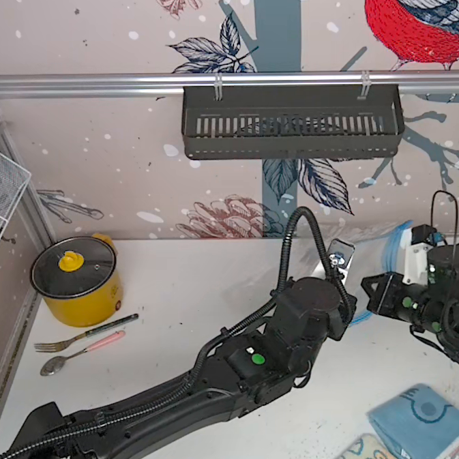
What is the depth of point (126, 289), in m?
1.14
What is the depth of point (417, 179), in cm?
115.2
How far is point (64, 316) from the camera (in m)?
1.07
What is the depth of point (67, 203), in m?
1.20
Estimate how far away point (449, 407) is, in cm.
91.8
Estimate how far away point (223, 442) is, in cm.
90.1
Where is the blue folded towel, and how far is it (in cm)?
(422, 425), 90.4 cm
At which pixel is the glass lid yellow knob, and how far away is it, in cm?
(76, 266), 99.6 cm
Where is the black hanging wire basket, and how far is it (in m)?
(216, 126), 0.948 m
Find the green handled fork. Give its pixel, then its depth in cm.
(42, 348), 102.9 cm
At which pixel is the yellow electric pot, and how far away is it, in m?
(77, 277), 1.090 m
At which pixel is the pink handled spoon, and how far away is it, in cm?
(56, 363), 101.5 cm
